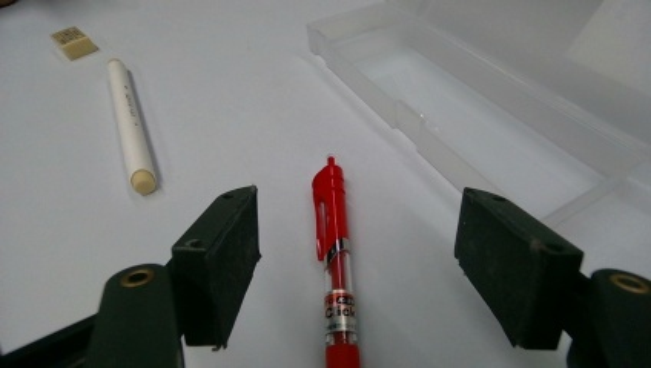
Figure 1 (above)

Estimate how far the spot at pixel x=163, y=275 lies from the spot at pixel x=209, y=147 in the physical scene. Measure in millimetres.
145 mm.
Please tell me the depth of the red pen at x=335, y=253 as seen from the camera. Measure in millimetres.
139 mm.
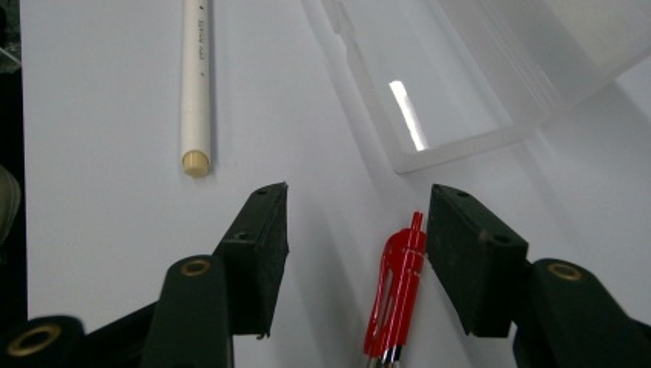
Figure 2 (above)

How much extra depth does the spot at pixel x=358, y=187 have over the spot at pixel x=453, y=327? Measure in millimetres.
23 mm.
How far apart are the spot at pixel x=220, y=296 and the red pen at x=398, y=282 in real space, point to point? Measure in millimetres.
85 mm.
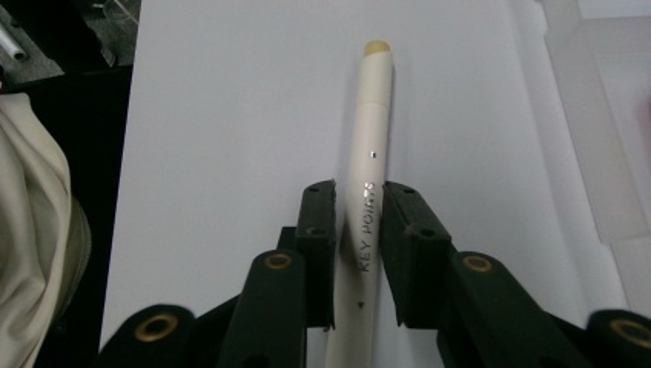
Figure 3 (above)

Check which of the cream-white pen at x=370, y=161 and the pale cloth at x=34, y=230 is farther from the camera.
The pale cloth.
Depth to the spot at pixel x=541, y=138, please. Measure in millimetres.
123 mm.
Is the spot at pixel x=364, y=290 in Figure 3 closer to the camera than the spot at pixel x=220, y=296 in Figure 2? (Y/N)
N.
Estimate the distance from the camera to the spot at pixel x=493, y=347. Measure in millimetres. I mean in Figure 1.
122 mm.
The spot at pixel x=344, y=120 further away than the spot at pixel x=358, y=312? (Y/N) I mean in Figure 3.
Y.
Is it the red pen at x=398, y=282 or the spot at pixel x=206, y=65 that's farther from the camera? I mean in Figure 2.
The spot at pixel x=206, y=65.
